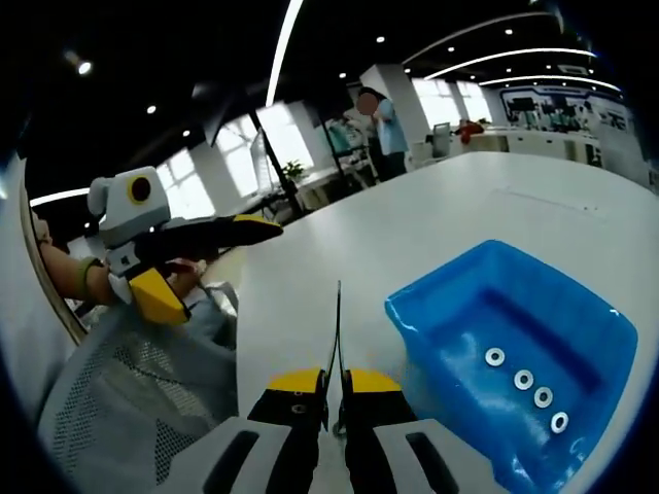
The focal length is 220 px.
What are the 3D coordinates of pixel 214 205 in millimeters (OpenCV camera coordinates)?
(-2140, -1058, 3452)

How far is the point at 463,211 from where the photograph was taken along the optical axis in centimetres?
33.4

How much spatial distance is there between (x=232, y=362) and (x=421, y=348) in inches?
8.37

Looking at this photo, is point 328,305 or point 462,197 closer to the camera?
point 328,305

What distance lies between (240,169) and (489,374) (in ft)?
13.581

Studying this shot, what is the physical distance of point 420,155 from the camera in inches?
113.53

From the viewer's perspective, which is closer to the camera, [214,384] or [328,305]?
[214,384]

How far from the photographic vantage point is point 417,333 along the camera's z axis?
0.117m

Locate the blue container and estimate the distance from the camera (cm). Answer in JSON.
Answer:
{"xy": [443, 329], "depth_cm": 15.9}

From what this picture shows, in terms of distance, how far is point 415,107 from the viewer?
2.862 meters

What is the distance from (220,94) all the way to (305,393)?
2.806ft

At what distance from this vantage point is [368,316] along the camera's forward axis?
217mm

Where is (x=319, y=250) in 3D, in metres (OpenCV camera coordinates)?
(-0.024, -0.024, 0.412)

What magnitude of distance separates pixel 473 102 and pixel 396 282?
6728 mm

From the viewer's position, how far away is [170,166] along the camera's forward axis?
2.872 metres

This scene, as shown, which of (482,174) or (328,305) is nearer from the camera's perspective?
(328,305)

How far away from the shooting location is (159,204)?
15.4 cm

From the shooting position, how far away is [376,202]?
558 mm
